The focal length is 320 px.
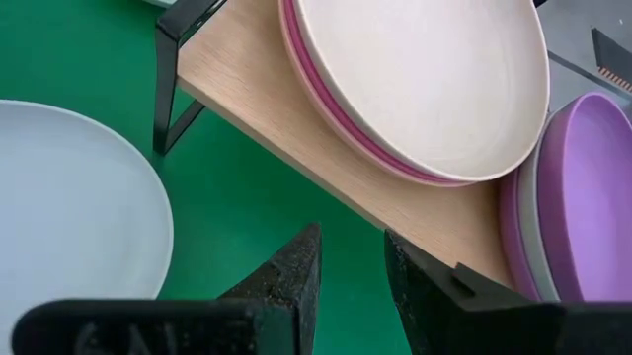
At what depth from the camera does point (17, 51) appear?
25.0cm

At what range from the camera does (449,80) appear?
8.75 inches

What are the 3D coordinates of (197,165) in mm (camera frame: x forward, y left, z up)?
(291, 108, 13)

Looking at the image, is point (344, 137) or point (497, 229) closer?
point (344, 137)

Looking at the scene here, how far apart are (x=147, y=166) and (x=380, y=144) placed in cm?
18.8

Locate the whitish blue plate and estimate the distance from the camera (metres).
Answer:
(68, 206), 0.241 metres

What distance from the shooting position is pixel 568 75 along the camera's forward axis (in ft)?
7.658

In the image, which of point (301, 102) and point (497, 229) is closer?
point (301, 102)

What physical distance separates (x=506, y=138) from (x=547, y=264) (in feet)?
0.268

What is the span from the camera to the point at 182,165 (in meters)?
0.285

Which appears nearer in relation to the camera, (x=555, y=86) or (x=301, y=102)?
(x=301, y=102)

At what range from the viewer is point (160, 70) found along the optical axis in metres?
0.156

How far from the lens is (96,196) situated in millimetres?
249

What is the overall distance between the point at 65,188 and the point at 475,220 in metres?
0.306

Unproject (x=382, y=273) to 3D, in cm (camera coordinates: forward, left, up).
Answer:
(34.9, -7.2, -10.2)

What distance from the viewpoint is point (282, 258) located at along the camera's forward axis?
0.078m

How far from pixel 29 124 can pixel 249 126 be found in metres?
0.186

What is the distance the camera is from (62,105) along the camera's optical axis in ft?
0.839
